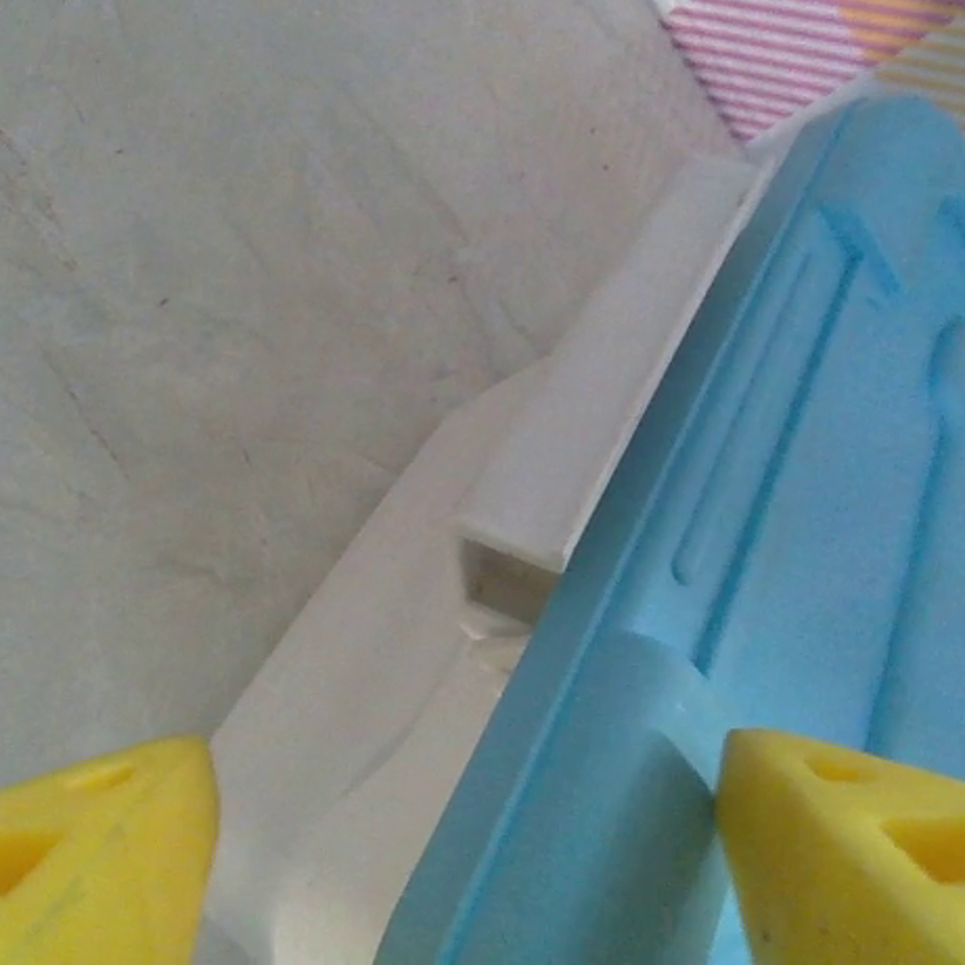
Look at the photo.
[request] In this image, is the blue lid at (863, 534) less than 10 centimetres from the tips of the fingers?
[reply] yes
